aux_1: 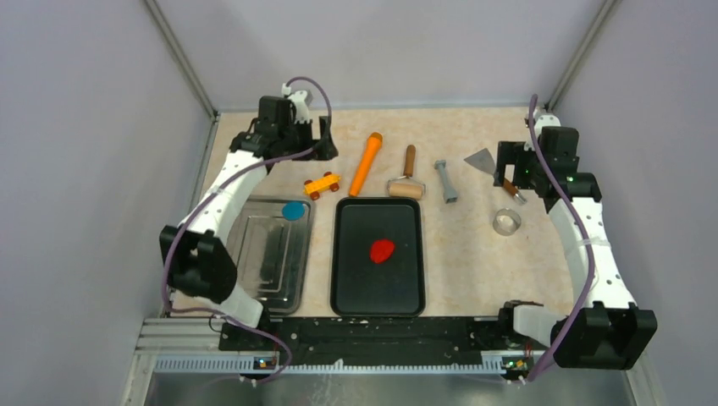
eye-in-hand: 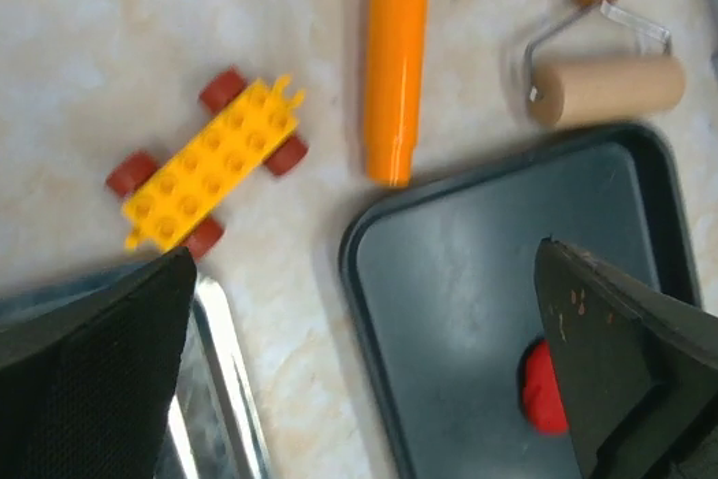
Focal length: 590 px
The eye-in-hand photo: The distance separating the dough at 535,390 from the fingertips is 0.290 m.
